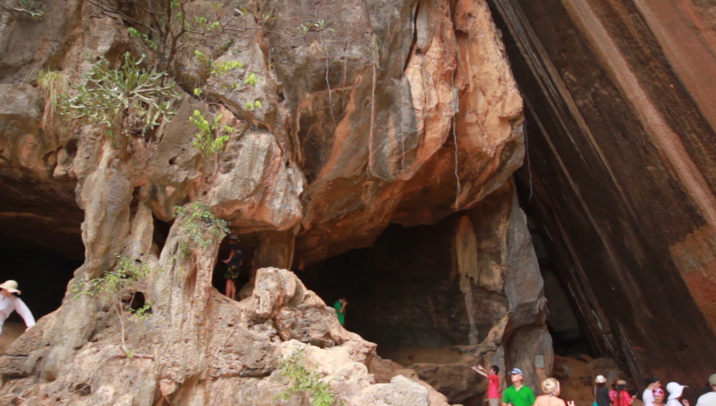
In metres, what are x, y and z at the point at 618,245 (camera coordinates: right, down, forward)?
(4.76, 0.78, 9.95)

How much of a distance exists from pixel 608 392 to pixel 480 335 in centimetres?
233

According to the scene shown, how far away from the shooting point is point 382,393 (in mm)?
5305

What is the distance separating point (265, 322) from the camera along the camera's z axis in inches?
238

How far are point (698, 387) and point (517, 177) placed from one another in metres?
6.14

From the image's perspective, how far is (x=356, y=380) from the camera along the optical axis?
5.56 metres

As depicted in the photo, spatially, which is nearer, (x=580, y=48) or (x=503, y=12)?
(x=580, y=48)

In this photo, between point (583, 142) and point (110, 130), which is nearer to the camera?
point (110, 130)

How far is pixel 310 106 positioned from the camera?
7.34 metres

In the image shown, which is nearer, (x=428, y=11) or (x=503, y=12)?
(x=428, y=11)

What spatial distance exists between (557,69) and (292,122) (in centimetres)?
480

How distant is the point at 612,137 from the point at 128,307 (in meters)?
7.27

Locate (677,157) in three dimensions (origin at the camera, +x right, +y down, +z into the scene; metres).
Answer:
(4.38, -0.63, 7.47)

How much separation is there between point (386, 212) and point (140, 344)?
443 cm

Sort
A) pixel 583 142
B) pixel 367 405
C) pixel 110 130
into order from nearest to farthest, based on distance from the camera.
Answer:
pixel 367 405 → pixel 110 130 → pixel 583 142

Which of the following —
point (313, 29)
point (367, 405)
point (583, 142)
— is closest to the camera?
point (367, 405)

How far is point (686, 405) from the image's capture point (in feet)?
18.9

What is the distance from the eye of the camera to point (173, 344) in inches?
217

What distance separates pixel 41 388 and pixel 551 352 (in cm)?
857

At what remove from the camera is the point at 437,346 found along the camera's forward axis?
10549 mm

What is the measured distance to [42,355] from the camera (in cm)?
556

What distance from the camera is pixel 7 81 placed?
6.65 m

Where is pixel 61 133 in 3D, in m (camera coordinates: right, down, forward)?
(-3.46, -0.80, 6.61)
